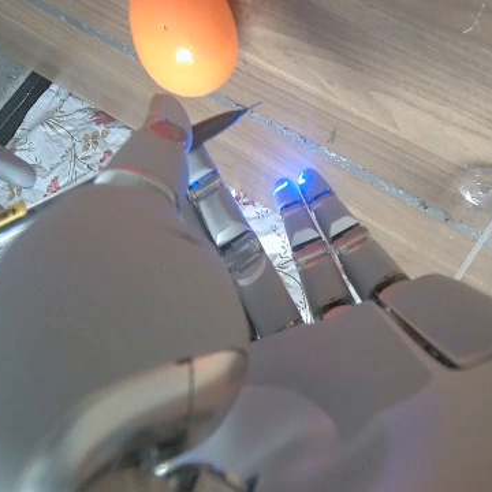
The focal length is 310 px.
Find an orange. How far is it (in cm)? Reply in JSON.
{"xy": [183, 29], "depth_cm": 19.7}
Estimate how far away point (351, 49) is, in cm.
20.7
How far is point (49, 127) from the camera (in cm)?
65.4
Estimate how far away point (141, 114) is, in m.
0.53
